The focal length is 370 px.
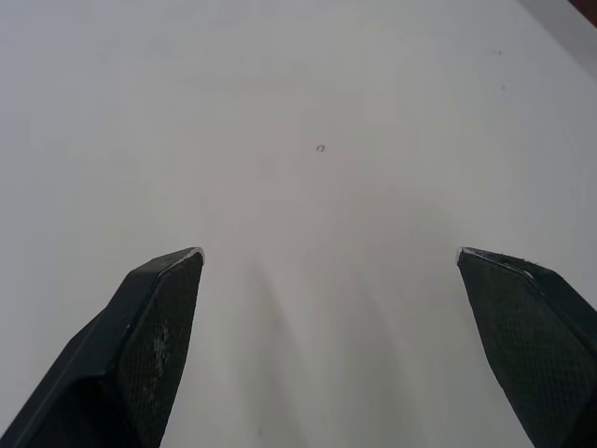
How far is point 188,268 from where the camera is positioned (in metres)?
0.088

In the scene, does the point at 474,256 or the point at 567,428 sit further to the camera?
the point at 474,256

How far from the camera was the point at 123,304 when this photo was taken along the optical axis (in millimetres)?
65

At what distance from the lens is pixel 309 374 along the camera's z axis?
0.439 feet

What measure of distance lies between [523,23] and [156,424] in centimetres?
23.0

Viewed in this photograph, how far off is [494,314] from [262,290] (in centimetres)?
8.7

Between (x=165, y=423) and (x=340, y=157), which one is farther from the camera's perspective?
(x=340, y=157)

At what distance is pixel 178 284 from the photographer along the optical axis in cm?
8.0

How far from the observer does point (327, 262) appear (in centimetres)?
14.9

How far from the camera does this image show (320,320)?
0.461 feet

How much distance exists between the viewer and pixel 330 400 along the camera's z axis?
5.10 inches

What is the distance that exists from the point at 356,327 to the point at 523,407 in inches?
2.75

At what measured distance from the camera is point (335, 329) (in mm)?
139

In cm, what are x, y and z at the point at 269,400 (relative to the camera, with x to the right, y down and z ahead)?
(-1.0, 6.3, 13.1)

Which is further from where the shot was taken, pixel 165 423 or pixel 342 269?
pixel 342 269

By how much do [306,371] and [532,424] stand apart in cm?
7.9

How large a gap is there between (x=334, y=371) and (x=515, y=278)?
7.9 centimetres

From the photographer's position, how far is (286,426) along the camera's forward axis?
128 millimetres

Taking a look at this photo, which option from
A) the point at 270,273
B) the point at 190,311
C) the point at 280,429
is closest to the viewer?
the point at 190,311

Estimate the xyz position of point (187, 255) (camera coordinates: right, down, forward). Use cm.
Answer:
(-2.7, 0.8, 9.0)

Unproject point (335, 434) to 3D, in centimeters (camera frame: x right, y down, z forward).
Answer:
(1.3, 7.2, 12.5)

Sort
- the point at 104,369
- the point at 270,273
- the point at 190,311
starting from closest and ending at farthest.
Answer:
the point at 104,369 → the point at 190,311 → the point at 270,273
